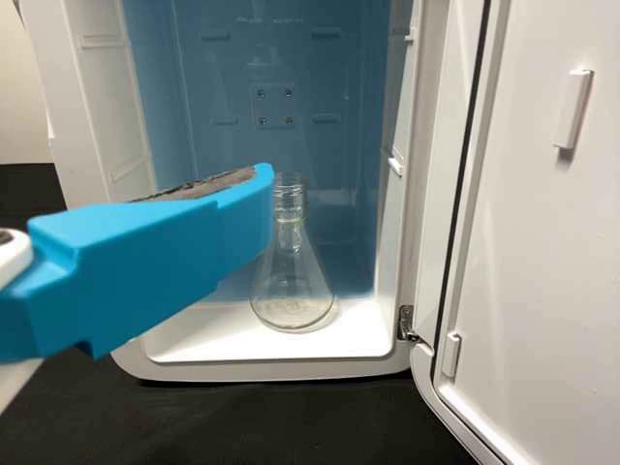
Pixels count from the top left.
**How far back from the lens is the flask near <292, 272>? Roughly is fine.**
The flask near <292, 272> sits 0.38 meters from the camera.

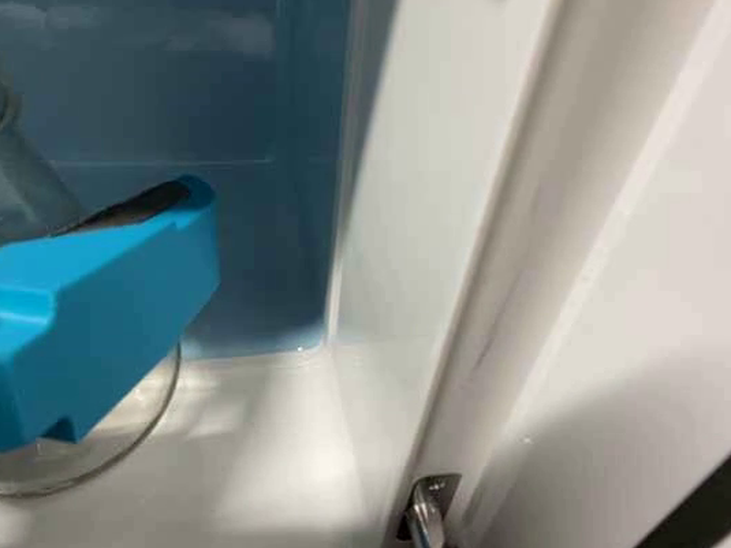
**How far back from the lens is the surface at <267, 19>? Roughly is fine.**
The surface at <267, 19> sits 0.27 meters from the camera.

